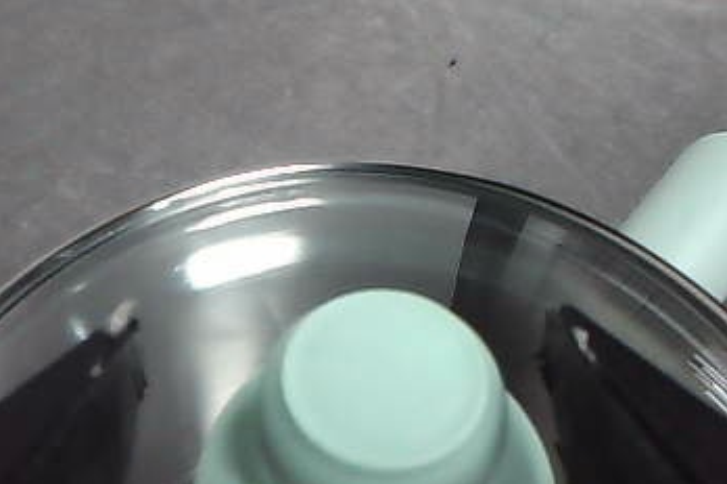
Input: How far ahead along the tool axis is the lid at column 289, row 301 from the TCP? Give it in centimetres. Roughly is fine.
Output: 7
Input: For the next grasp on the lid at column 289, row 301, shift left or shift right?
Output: left
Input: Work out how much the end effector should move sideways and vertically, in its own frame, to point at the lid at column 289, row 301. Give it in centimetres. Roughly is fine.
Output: left: 1 / down: 4
